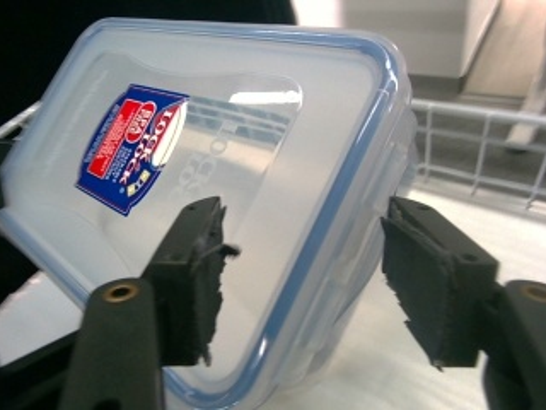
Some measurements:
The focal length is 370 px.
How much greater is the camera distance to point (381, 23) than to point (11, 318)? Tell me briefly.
1.01 meters, approximately.

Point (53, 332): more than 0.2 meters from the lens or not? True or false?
true

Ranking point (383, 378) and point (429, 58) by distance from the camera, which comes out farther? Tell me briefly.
Point (429, 58) sits farther back.

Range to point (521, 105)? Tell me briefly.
I'd say 1.43 meters.

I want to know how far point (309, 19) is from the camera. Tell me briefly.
About 1.66 meters.

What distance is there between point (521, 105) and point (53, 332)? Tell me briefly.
~1.66 meters

